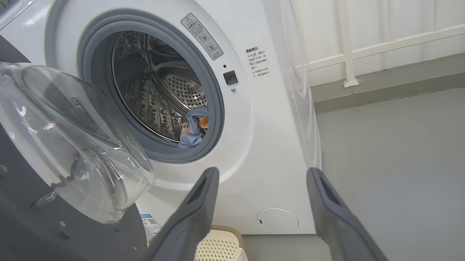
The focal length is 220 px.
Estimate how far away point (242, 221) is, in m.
0.546
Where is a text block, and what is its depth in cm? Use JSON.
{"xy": [256, 60], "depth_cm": 33.9}
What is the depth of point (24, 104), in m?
0.216
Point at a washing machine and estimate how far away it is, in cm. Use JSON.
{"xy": [278, 125], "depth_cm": 38.6}
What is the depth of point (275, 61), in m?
0.336
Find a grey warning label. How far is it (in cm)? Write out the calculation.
Position in the image: (201, 34)
Endpoints: (185, 16), (219, 56)
Span in the image = √((219 - 185)² + (56 - 16)²) = 52 px
Actual span ≈ 7.9 cm
Distance from the camera = focal length × actual span / span in the image = 220 × 7.9 / 52 = 33.4 cm
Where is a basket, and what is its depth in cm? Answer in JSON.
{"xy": [224, 255], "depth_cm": 52.8}
